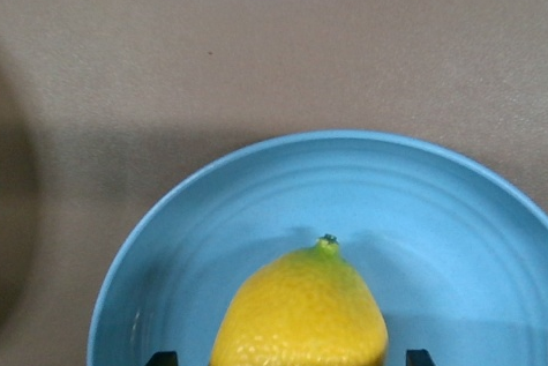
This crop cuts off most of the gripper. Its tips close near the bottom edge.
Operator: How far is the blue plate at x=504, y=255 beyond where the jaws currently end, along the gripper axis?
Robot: About 8 mm
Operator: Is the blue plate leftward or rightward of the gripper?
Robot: Right
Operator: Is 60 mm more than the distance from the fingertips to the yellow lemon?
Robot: Yes
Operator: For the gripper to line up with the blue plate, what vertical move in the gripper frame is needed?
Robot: Up by 38 mm
